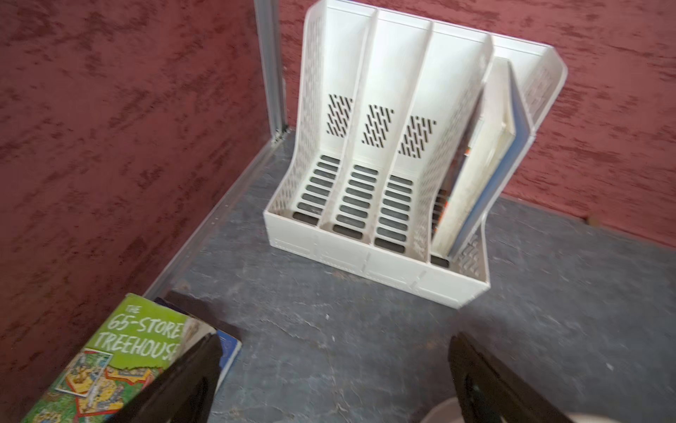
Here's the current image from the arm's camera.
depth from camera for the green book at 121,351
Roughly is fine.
About 27 centimetres from the camera.

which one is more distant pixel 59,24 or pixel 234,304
Pixel 234,304 is further.

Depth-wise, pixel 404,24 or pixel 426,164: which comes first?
Pixel 404,24 sits closer.

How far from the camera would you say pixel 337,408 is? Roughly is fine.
Somewhere near 29 centimetres.

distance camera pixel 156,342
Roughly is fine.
The depth is 28 centimetres.

